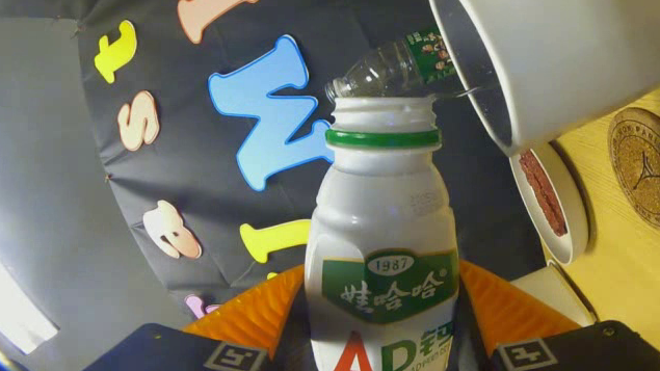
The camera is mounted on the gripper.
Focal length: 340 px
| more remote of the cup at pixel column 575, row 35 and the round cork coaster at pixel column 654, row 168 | round cork coaster |
